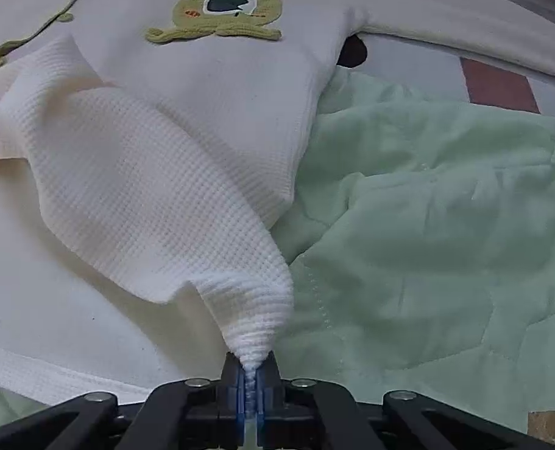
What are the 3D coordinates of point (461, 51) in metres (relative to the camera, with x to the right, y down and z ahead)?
(0.169, -0.160, 0.370)

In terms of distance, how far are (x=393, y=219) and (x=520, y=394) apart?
104 mm

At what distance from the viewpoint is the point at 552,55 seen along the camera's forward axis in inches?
14.89

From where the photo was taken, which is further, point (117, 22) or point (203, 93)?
point (117, 22)

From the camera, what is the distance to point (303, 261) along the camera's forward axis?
0.204 m

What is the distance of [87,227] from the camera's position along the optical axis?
0.465ft

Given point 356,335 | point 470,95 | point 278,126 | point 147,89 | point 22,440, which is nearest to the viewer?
point 22,440

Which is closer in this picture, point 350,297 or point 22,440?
point 22,440

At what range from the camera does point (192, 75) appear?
0.938ft

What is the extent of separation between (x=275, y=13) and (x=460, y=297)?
0.894 ft

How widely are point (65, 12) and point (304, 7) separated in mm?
227

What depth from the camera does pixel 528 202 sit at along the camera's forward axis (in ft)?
0.731

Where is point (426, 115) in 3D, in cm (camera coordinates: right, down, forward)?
(8.8, -6.5, 25.3)

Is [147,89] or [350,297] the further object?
[147,89]

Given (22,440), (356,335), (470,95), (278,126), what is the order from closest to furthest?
(22,440), (356,335), (278,126), (470,95)

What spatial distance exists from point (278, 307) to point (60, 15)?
0.387m

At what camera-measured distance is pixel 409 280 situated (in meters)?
0.201

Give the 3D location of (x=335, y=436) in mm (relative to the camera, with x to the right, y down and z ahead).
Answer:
(10, 36, 72)

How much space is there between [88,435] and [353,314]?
14.2 cm

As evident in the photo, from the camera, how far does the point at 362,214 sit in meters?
0.211

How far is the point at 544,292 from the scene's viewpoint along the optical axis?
20.5 centimetres

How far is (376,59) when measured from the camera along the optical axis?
34.1cm

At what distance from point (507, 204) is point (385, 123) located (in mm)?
82
